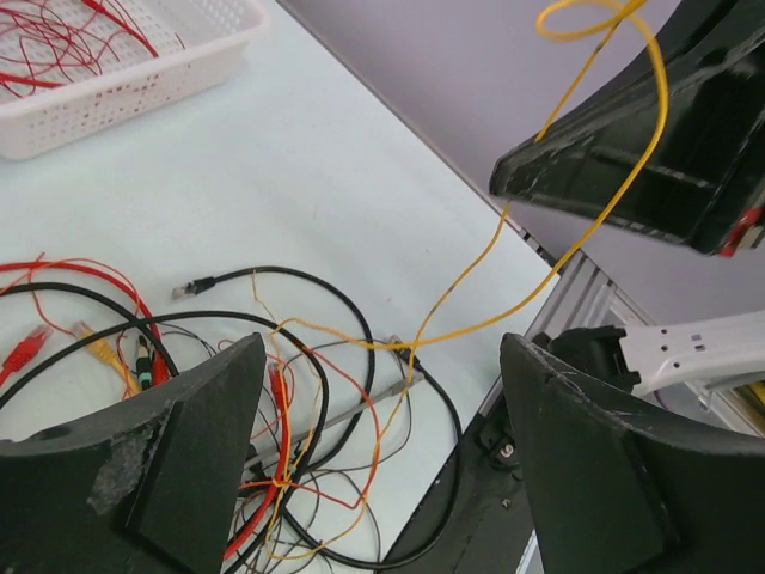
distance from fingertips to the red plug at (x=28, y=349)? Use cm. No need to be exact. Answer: about 36 centimeters
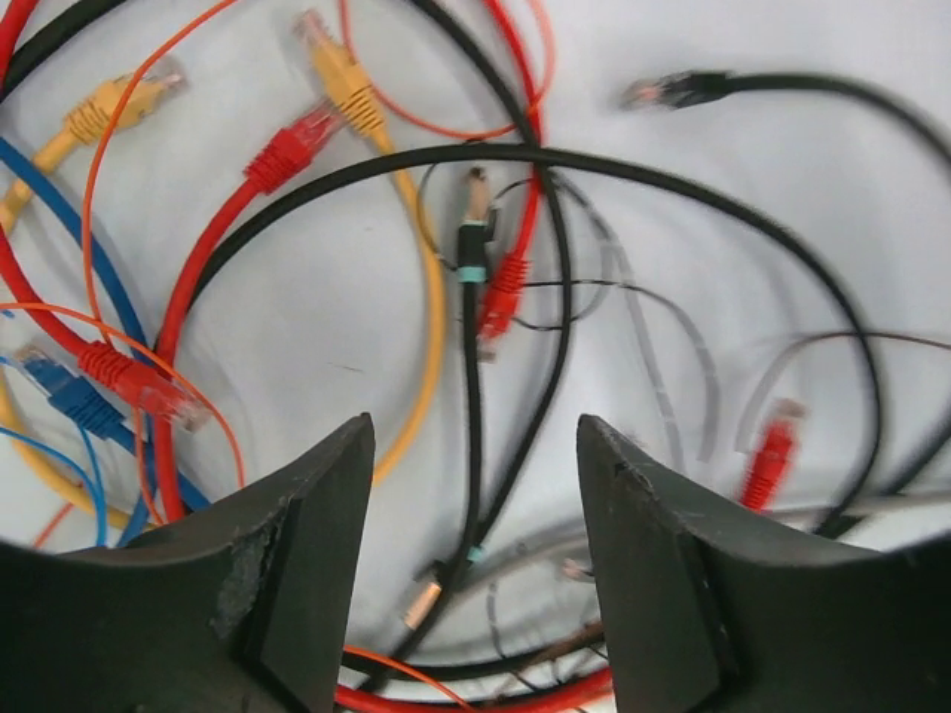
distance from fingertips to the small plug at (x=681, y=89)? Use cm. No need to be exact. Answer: about 15 centimeters
